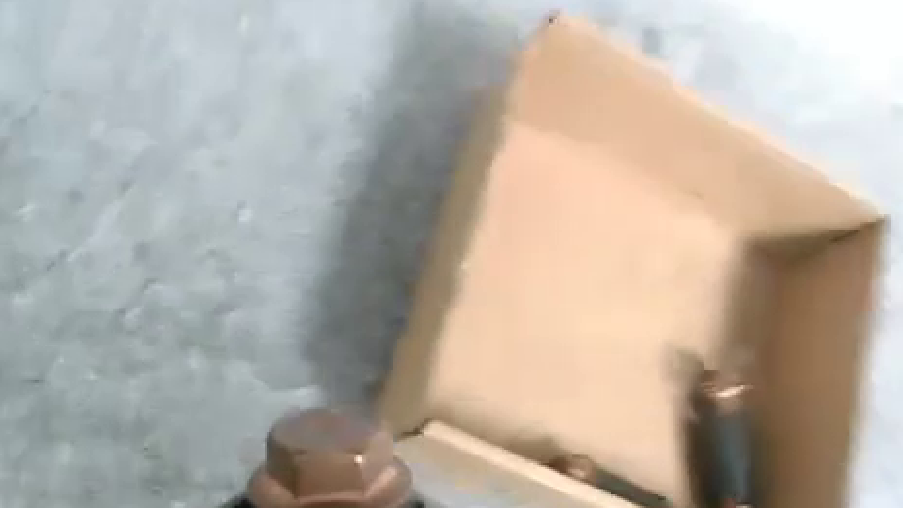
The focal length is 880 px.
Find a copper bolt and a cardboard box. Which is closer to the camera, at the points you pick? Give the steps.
Copper bolt: at (351, 501), depth ~ 11.5 cm
Cardboard box: at (623, 234), depth ~ 34.3 cm
Depths: 11.5 < 34.3
Answer: copper bolt
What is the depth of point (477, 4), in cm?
34.1
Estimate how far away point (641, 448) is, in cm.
32.4
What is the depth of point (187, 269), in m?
0.281
